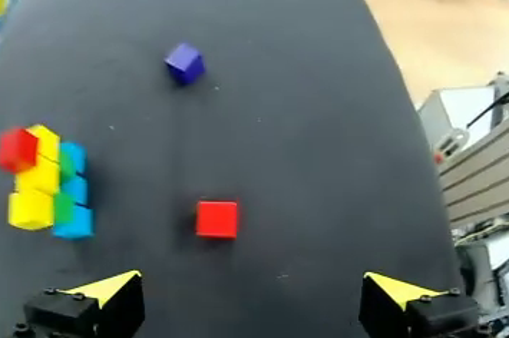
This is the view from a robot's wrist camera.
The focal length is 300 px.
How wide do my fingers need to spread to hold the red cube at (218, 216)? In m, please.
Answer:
approximately 0.035 m
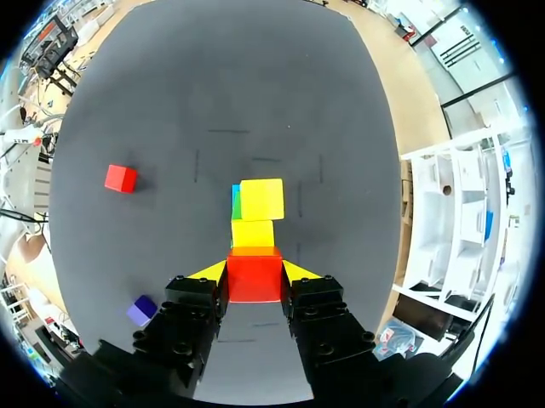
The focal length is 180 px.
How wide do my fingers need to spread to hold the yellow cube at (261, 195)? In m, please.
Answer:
approximately 0.030 m
